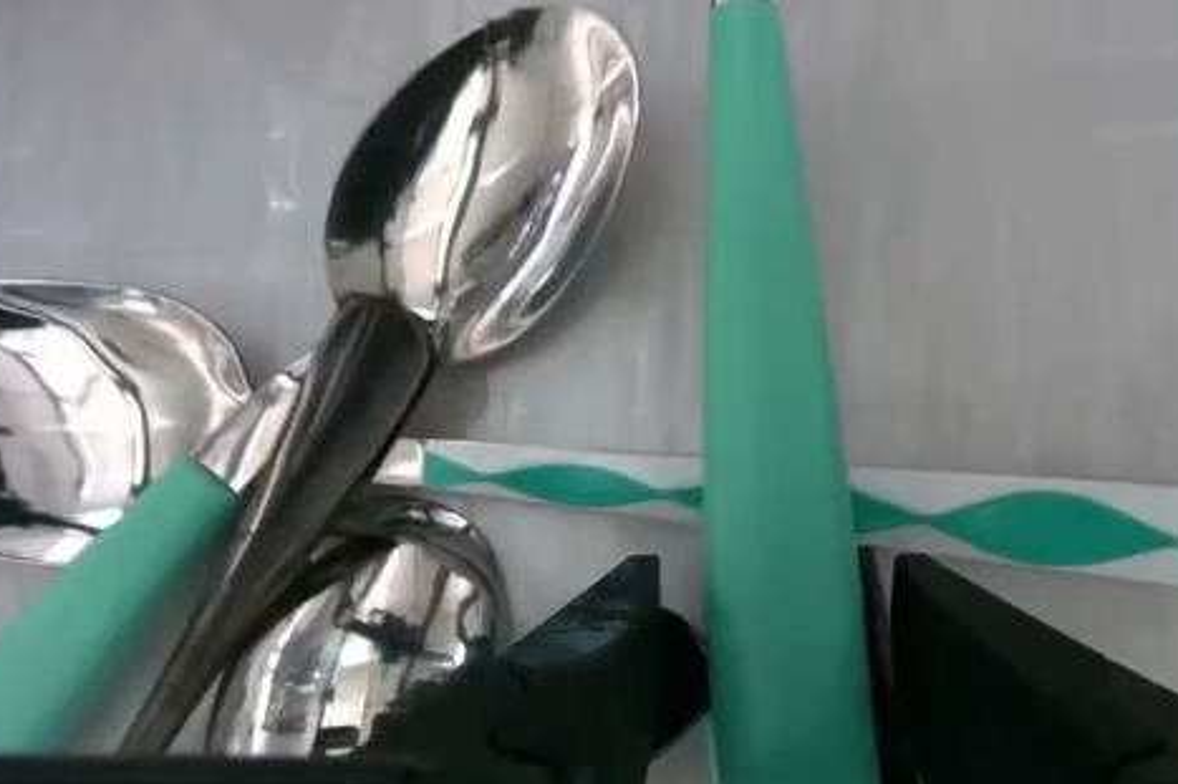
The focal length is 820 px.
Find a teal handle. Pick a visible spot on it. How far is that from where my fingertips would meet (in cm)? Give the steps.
Where the fingertips would meet: pixel (771, 604), depth ≈ 11.0 cm
Teal handle: pixel (23, 694), depth ≈ 10.8 cm
Forward = object depth - fingertip depth = 10.8 - 11.0 = -0.2 cm
Right of the fingertips ≈ -10.0 cm
Down from the fingertips ≈ 1.2 cm
Distance = √(forward² + right² + down²) = √((-0.2)² + (-10.0)² + 1.2²) = 10.1 cm
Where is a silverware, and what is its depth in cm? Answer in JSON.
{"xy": [478, 185], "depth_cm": 12.1}
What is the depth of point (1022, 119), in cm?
13.1
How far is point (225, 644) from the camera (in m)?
0.116
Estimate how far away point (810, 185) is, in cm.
13.0
